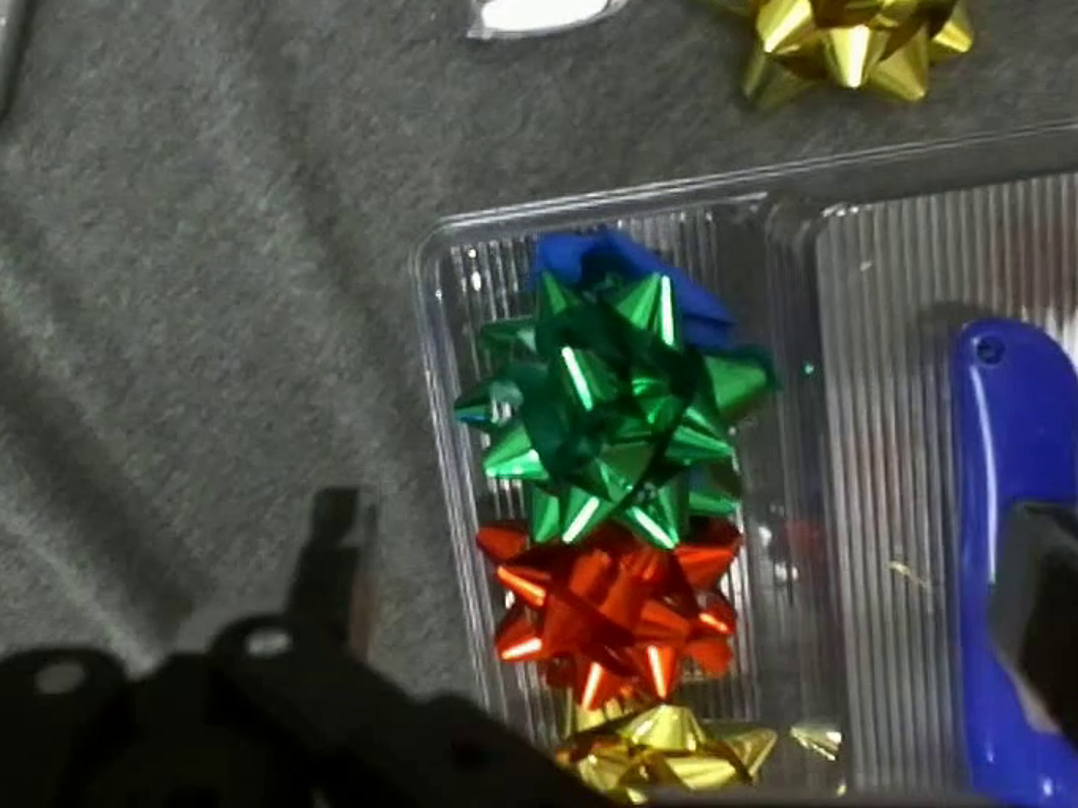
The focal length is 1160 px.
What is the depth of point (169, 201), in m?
0.290
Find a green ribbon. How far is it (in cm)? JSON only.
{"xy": [610, 404], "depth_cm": 28.1}
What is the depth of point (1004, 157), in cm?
30.4
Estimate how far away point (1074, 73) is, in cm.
30.2
